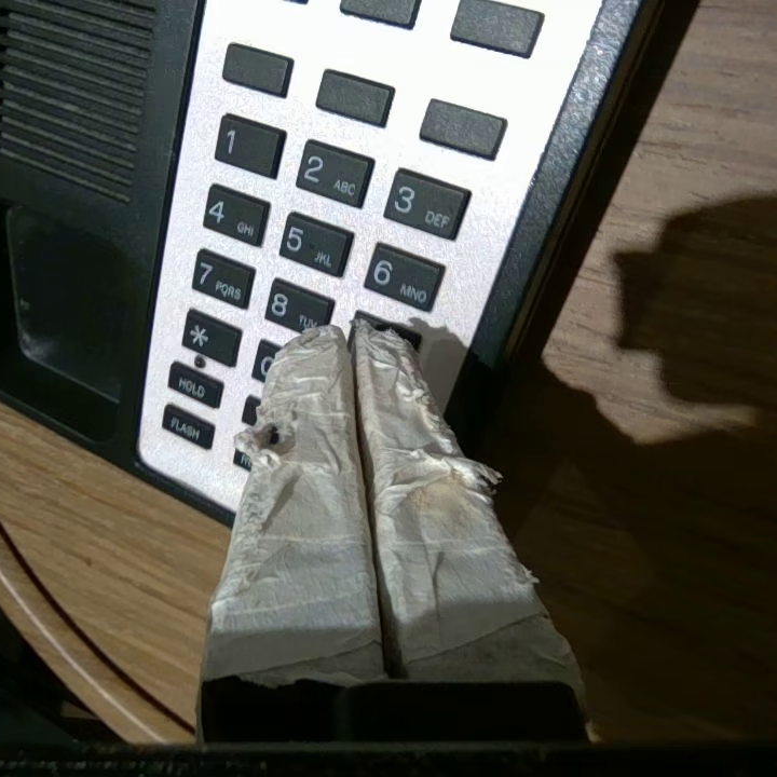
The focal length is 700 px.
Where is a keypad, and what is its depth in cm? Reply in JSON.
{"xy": [335, 171], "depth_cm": 13.7}
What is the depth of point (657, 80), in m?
0.142
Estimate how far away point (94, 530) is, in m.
0.234
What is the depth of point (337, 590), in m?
0.075
